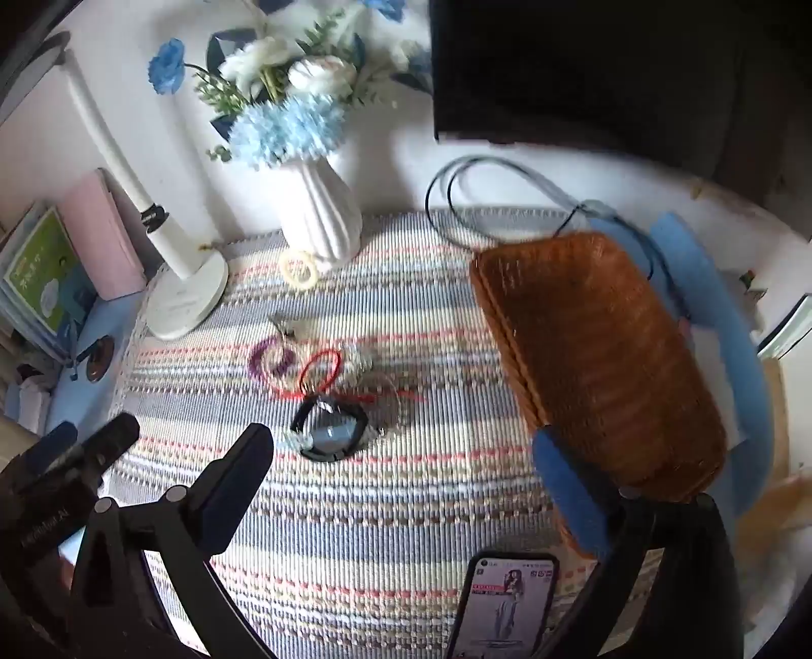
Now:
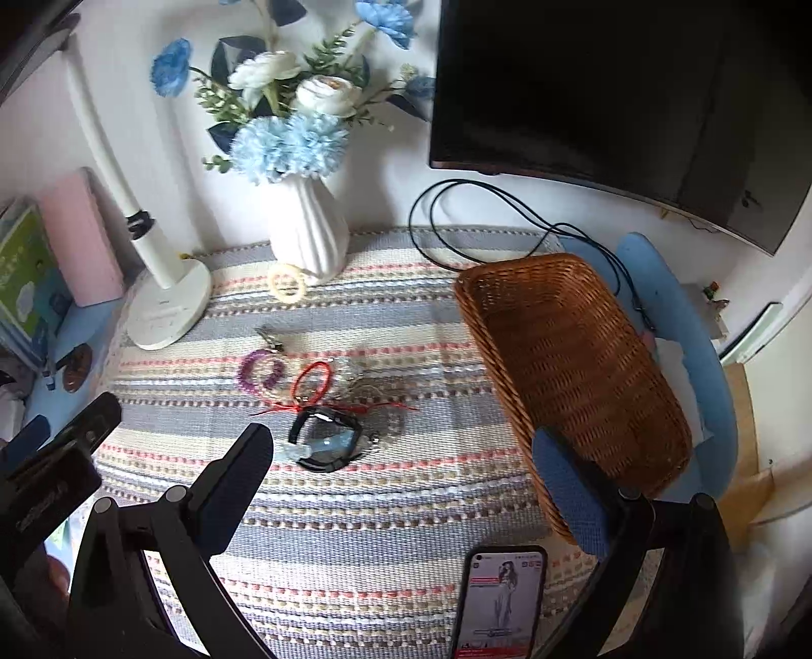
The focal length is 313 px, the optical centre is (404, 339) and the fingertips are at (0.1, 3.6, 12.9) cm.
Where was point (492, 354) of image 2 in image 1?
[507, 341]
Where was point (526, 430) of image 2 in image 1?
[540, 426]
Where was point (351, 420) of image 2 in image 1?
[356, 410]
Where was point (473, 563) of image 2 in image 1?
[477, 569]
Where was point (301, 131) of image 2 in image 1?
[296, 113]
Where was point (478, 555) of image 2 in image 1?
[483, 560]
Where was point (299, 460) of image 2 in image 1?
[301, 450]
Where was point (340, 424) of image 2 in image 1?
[344, 414]
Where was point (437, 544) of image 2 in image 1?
[441, 545]
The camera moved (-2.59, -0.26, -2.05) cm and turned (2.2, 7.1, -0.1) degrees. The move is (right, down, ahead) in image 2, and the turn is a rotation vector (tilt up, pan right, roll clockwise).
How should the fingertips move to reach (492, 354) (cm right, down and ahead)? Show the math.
Match in image 1: (507, 341)
Lens distortion: small
Without the rotation = (507, 341) rotated by (-2.2, -7.1, 0.1) degrees = (466, 353)
Shift in x = 466 - 492 = -26 px
Pixels from centre = 466 - 404 = 62 px
Depth = (focal length * move right - pixels from centre * move ahead) / shift = (313 * (-2.59) - 62 * (-2.05)) / (-26) = (-810.67 - (-127.1)) / (-26) = -683.57 / (-26) = 26.3 cm
Right of the camera = (x - centre x) * depth / focal length = (492 - 404) * 26.3 / 313 = 7.4 cm
Down from the camera = (y - centre y) * depth / focal length = (354 - 339) * 26.3 / 313 = 1.3 cm
Offset = (right, down, depth) - fingertips = (7.4, 1.3, 26.3) - (0.1, 3.6, 12.9) = (7.3, -2.3, 13.4) cm
If I closed now, would that point be between the fingertips? no
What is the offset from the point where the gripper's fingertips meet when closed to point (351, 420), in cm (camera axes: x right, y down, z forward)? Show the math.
Match in image 1: (356, 410)
Lens distortion: small
Without the rotation = (356, 410) rotated by (-2.2, -7.1, 0.1) degrees = (314, 425)
Shift in x = 314 - 351 = -37 px
Pixels from centre = 314 - 404 = -90 px
Depth = (focal length * move right - pixels from centre * move ahead) / shift = (313 * (-2.59) - (-90) * (-2.05)) / (-37) = (-810.67 - 184.5) / (-37) = -995.17 / (-37) = 26.9 cm
Right of the camera: about -4.7 cm
Down from the camera: about 7.3 cm
Offset = (right, down, depth) - fingertips = (-4.7, 7.3, 26.9) - (0.1, 3.6, 12.9) = (-4.8, 3.7, 14.0) cm
If I closed now, would that point be between the fingertips? no
